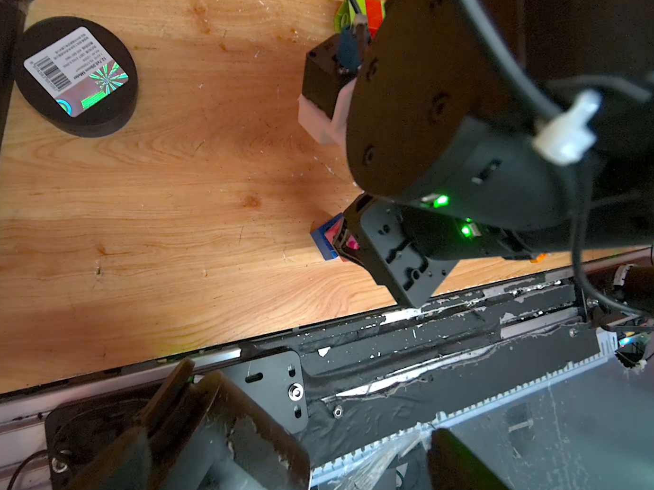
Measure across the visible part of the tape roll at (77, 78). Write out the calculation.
Actual span ≈ 8.2 cm
Edges: (44, 117), (110, 32)
Apparent span = √((110 - 44)² + (117 - 32)²) = 108 px
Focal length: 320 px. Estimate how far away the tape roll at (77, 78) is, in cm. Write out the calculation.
Distance from the camera = focal length × actual span / apparent span = 320 × 8.2 / 108 = 24.3 cm
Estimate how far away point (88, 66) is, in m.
0.243
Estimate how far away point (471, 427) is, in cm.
35.6
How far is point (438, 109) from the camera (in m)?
0.085
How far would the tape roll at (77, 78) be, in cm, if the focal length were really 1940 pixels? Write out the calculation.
Distance from the camera = focal length × actual span / apparent span = 1940 × 8.2 / 108 = 147.3 cm
